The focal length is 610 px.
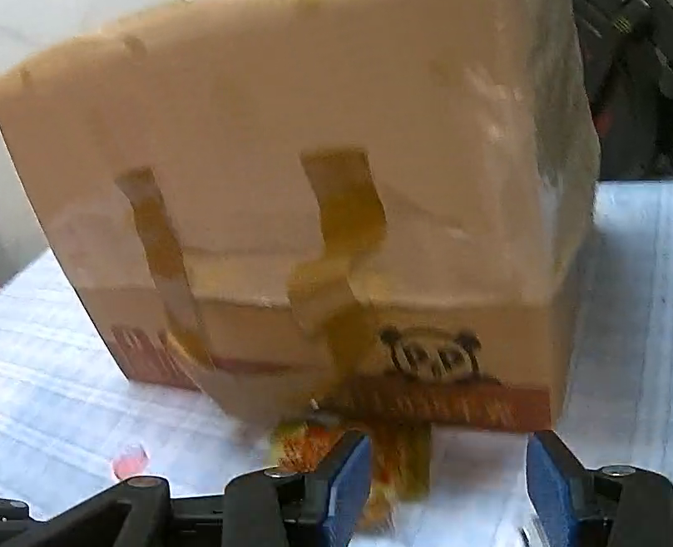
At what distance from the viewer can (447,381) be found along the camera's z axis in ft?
0.90

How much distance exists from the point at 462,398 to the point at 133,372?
236mm

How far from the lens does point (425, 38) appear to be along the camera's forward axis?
0.18m

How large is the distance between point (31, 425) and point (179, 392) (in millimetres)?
131

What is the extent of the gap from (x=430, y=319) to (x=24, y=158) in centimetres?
24.1

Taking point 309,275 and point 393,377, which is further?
point 393,377

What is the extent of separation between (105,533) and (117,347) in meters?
0.33

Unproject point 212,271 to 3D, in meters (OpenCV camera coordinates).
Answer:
(-0.059, -0.001, 0.293)

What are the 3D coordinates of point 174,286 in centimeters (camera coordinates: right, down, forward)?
(-8.4, 0.6, 31.2)

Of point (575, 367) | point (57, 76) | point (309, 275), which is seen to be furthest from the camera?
point (575, 367)

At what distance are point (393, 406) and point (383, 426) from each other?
0.01m

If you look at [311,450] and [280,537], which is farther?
[311,450]

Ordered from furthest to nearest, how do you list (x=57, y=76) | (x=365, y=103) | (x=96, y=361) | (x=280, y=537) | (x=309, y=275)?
(x=96, y=361) > (x=57, y=76) > (x=309, y=275) > (x=365, y=103) > (x=280, y=537)

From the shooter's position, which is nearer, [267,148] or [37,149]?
[267,148]

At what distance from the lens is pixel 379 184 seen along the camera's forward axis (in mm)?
226

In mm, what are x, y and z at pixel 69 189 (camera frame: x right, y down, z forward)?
(-146, -45, 313)

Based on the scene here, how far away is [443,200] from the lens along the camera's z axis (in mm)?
219

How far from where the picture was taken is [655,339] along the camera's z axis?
0.986 feet

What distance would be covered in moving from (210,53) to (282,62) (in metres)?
0.03

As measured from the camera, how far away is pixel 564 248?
0.807 feet

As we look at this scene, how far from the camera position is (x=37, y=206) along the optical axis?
0.34 meters

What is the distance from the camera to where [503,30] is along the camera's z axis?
17.6 centimetres

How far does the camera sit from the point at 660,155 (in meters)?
1.04
